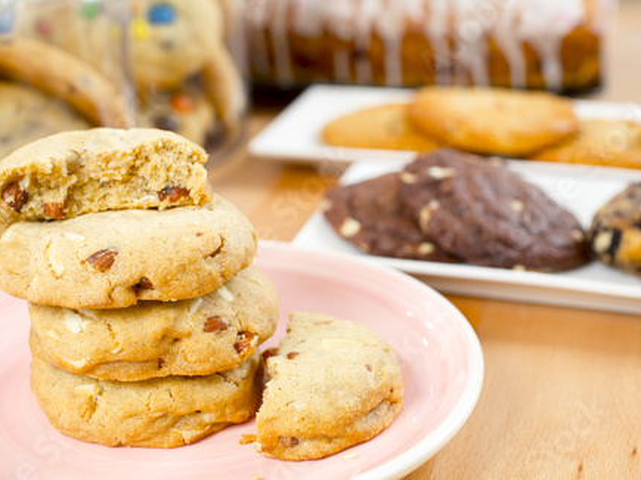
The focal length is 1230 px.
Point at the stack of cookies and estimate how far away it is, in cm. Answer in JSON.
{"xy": [132, 285], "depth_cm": 33.4}
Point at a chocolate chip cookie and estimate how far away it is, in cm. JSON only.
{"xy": [158, 334], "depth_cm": 34.2}
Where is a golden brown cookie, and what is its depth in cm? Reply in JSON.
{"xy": [124, 254], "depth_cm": 33.4}
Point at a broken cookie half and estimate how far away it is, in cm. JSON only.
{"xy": [93, 176], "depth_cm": 35.3}
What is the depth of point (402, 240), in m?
0.47
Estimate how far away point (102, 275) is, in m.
0.33
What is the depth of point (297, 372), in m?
0.35
